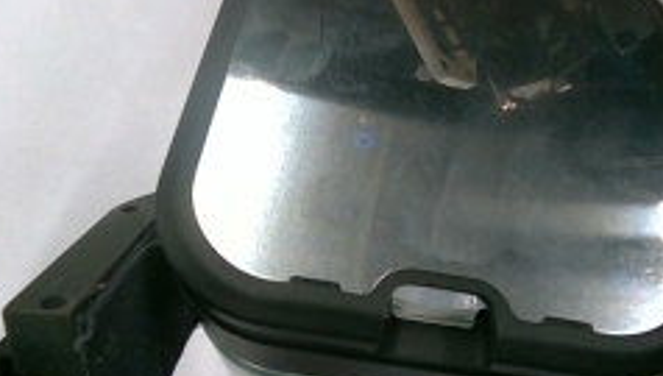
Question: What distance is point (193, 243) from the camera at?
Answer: about 7.4cm

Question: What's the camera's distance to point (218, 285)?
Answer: about 7.2cm

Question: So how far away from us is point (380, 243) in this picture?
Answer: about 7.4cm

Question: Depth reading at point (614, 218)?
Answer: about 7.7cm

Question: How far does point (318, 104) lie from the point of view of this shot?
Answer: about 8.4cm

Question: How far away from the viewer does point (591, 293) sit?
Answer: about 7.2cm

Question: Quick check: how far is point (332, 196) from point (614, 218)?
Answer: about 3.7cm

